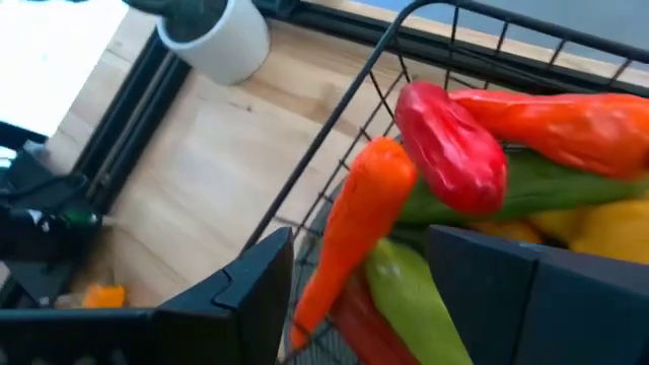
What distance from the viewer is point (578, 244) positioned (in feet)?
0.613

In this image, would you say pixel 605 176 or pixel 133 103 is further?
pixel 133 103

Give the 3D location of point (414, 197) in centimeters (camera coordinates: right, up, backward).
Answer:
(5.1, -0.8, -20.1)

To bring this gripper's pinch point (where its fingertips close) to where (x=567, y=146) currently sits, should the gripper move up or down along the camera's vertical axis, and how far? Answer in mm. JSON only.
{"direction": "up", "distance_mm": 37}

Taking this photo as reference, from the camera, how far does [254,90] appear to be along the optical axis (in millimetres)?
384

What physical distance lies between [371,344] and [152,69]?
426mm

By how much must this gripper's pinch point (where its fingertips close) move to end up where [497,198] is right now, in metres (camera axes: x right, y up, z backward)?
(0.061, 0.012, -0.031)

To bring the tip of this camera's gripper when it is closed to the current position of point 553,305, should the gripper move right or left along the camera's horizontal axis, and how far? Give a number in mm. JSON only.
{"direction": "right", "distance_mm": 27}

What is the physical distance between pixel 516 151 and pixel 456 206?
2.91 inches

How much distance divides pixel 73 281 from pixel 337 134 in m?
0.375

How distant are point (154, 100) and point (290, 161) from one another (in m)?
0.209

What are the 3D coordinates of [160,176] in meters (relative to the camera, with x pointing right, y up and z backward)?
(-0.208, 0.008, -0.399)

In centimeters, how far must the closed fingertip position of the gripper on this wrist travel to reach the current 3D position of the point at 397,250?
8.2

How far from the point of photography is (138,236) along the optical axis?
0.388 m

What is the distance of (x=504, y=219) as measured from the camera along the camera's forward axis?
204mm

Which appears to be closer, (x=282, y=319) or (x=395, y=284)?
(x=282, y=319)

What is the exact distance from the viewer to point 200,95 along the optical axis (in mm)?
410

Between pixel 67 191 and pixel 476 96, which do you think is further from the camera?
pixel 67 191

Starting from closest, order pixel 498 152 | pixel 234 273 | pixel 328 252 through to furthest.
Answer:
pixel 234 273, pixel 498 152, pixel 328 252

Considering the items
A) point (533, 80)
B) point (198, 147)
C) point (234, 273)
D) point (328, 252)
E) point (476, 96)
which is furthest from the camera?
point (198, 147)

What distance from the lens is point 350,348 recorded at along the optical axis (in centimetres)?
20.2

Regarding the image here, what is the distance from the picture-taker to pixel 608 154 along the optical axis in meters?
0.150

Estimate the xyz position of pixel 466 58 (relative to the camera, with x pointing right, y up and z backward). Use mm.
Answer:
(123, 114, -296)

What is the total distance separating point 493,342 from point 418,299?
0.328 feet

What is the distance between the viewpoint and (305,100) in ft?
1.175

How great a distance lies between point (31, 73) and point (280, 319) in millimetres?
2640

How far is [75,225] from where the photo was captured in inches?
15.22
